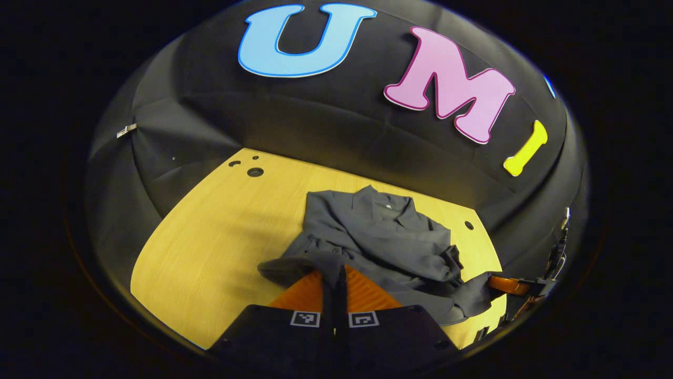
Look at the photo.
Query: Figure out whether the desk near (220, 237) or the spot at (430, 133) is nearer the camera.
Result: the desk near (220, 237)
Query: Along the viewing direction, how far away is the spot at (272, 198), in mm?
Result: 439mm
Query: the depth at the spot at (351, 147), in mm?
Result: 483mm
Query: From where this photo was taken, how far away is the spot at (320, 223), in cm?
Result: 39.2cm
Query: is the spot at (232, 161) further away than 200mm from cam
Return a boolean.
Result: true
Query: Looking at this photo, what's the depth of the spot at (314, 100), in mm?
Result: 358mm
